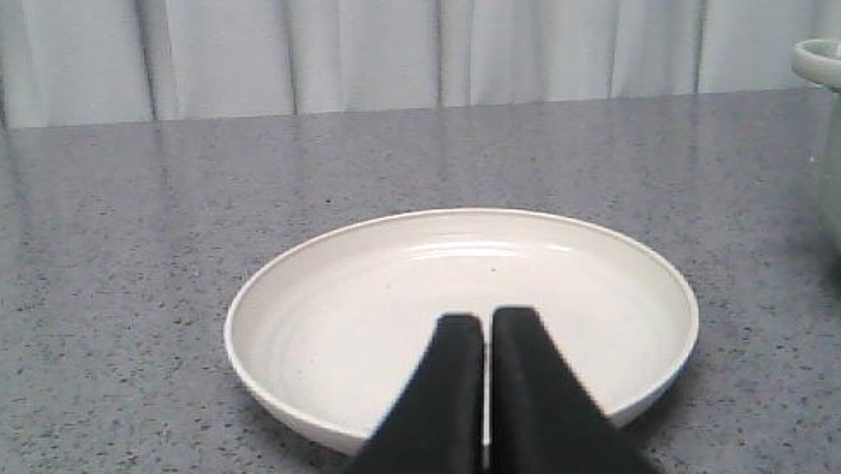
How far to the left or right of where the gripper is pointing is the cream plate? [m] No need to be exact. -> Approximately 0.07m to the left.
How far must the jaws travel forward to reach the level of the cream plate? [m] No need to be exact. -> Still 0.23m.
